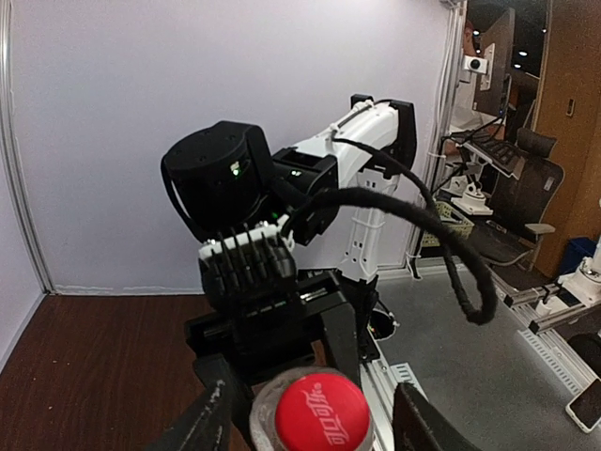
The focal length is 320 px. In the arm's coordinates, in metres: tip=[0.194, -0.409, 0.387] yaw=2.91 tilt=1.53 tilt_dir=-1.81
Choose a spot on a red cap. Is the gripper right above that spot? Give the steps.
Red cap: pixel (322, 412)
Where the gripper would land: (312, 399)
Offset right in the picture ~ 0.003 m
Offset up in the picture ~ -0.011 m
Picture right, in the arm's axes = (cos(yaw), sin(yaw)) = (cos(2.91), sin(2.91)) = (-0.973, 0.230)
Picture up, in the arm's axes = (-sin(yaw), cos(yaw)) = (-0.230, -0.973)
Move = offset right * picture right + offset up * picture up = 0.003 * (-0.973, 0.230) + (-0.011) * (-0.230, -0.973) = (0.000, 0.011) m
Target = tip + move = (0.194, -0.409) + (0.000, 0.011) = (0.194, -0.398) m
Distance to move = sqrt(0.000**2 + 0.011**2) = 0.011 m
Lined up (within 0.02 m)? 0.011 < 0.02, so yes
